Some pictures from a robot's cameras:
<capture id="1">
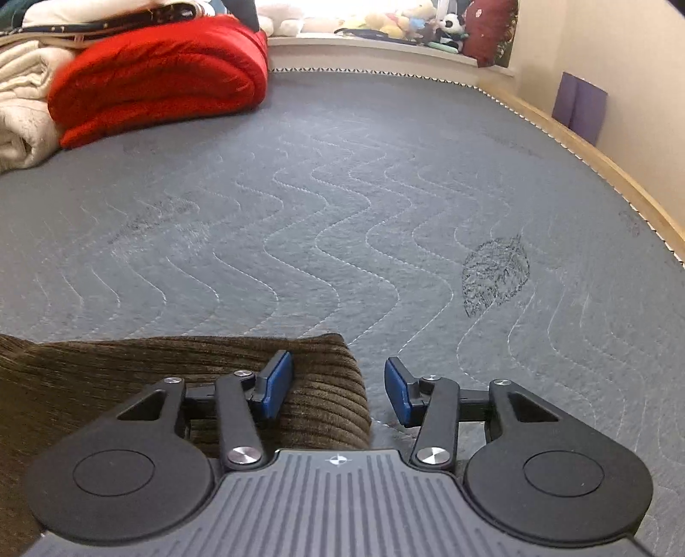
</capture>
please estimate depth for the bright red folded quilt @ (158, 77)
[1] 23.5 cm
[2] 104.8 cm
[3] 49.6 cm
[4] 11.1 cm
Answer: [3]
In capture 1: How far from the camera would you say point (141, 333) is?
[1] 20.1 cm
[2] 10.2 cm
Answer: [1]
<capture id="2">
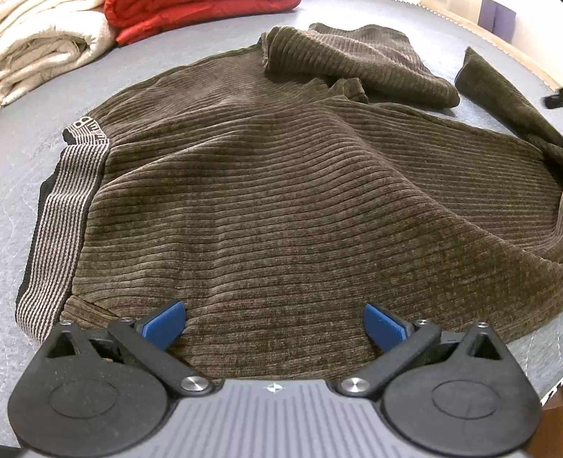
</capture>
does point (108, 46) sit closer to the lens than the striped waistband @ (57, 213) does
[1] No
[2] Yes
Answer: [1]
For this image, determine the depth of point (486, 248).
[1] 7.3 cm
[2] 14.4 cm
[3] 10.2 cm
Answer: [2]
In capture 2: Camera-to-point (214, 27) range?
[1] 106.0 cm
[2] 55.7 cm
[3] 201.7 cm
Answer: [2]
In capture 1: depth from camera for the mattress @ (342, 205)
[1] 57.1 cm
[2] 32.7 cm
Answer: [2]
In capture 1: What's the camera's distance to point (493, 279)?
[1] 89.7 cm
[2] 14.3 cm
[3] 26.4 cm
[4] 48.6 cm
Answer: [3]
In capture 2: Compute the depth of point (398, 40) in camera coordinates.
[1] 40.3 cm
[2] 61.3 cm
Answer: [1]
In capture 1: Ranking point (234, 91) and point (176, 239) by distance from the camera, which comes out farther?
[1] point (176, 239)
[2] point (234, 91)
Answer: [2]
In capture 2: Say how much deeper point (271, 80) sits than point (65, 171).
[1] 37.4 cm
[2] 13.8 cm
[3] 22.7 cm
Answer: [2]
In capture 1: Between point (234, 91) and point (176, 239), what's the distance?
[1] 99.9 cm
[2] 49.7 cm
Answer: [2]
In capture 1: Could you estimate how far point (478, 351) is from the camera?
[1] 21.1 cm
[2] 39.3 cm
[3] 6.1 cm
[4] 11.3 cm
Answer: [1]
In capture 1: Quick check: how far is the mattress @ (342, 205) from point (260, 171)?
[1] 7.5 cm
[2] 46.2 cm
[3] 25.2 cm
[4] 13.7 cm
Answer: [4]
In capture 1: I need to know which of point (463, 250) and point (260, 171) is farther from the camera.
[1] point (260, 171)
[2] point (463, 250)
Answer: [1]
